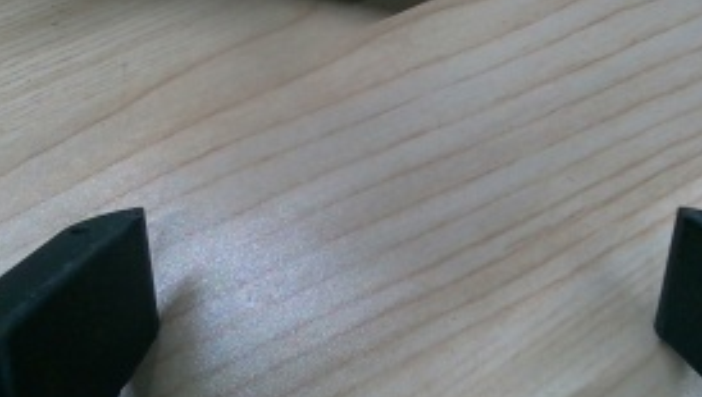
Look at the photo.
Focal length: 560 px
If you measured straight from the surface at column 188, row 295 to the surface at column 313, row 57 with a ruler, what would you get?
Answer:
Looks like 59 millimeters.
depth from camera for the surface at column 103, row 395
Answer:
Around 72 millimeters.
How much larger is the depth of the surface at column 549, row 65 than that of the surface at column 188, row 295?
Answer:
It's 26 millimeters farther away.
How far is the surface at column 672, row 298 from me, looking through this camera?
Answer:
Around 83 millimeters.
